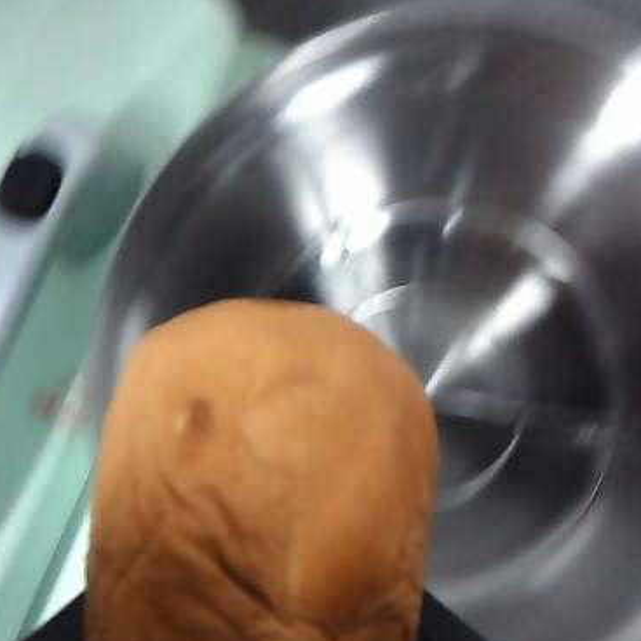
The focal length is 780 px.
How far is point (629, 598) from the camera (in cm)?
17.5
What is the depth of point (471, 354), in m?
0.224
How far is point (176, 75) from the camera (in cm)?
23.1
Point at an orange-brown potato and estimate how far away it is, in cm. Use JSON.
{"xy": [265, 497], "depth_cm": 8.8}
